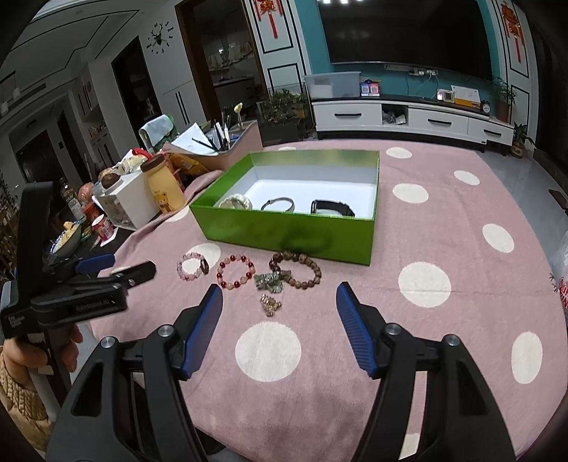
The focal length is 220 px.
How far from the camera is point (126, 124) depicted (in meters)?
2.738

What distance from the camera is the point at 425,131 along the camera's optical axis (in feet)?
4.699

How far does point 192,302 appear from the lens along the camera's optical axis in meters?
0.273

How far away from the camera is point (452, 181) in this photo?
354 millimetres

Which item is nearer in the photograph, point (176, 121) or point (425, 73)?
point (425, 73)

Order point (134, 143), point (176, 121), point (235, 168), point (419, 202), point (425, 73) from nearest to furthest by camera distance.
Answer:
point (419, 202) < point (235, 168) < point (425, 73) < point (176, 121) < point (134, 143)

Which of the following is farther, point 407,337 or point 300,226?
point 300,226

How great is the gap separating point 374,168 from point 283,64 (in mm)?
2034

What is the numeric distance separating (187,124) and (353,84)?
2198 millimetres

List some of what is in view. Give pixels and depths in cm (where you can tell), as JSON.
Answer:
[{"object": "greenish charm", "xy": [270, 280], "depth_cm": 26.4}, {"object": "metal bangle", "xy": [278, 203]}, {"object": "brown bead bracelet", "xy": [298, 268]}, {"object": "black watch", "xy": [333, 206], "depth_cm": 34.5}, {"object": "cream bracelet", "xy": [234, 201]}, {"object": "green box", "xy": [284, 231], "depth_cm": 27.8}]

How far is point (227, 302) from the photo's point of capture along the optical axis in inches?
10.38

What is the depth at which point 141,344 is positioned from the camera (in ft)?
0.217

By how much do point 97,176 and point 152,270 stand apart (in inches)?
184.06

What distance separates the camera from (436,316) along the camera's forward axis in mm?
182

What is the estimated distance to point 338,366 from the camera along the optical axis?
177mm

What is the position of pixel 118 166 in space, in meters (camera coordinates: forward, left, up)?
(0.603, 0.586, 0.231)

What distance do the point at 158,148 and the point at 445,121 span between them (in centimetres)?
202.8

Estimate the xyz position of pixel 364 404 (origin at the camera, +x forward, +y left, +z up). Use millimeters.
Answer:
(140, -76, -157)
